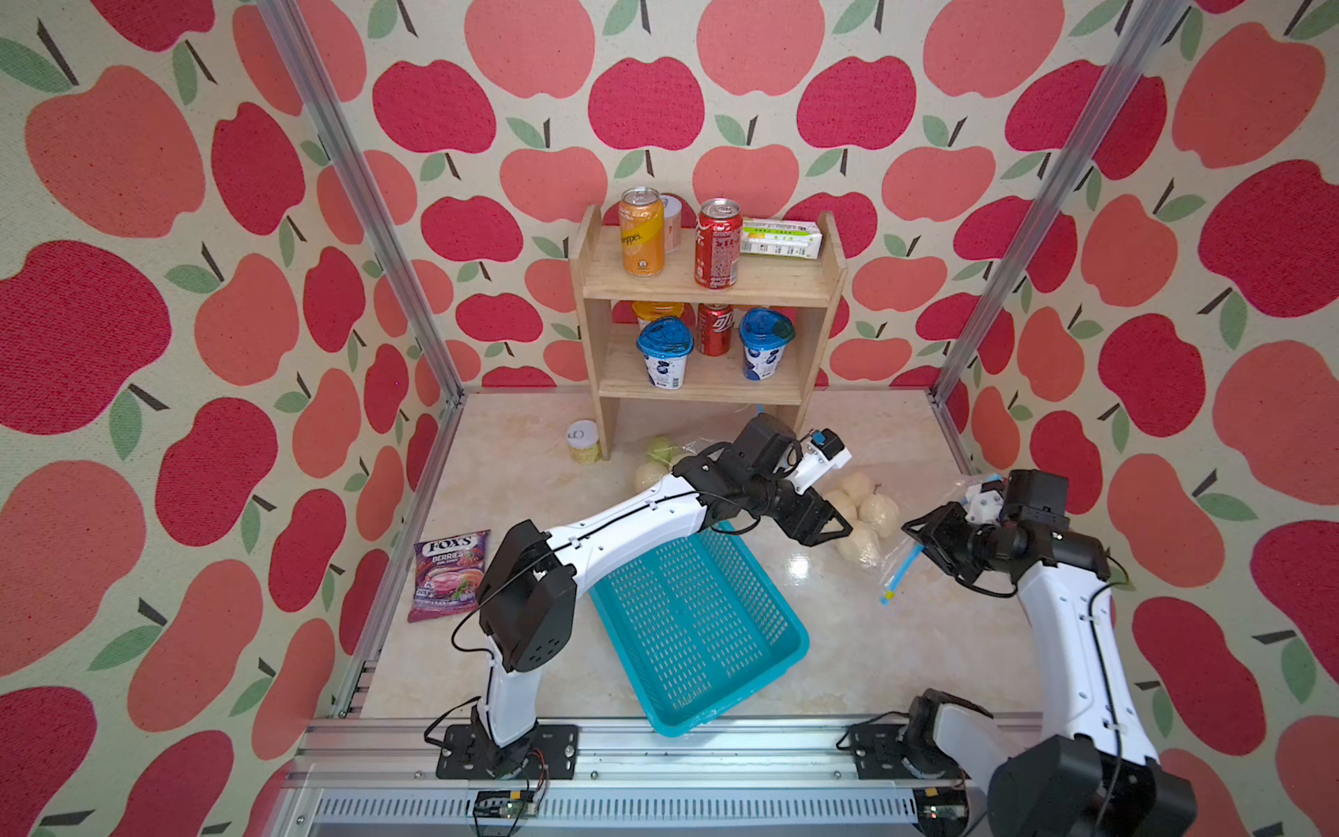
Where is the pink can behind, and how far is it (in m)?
(671, 245), 0.829 m
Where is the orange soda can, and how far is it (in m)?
(641, 253), 0.757 m
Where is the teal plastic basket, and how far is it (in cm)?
(700, 629), 87.9 cm
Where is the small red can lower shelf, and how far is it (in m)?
(715, 322), 0.923 m
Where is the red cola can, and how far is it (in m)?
(717, 247), 0.709 m
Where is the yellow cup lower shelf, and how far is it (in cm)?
(646, 312), 92.5 cm
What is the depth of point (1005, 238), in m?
0.979
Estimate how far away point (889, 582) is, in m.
0.778
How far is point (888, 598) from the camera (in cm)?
77.2
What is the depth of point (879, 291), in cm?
107.8
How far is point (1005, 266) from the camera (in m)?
0.999
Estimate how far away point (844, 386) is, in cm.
127.2
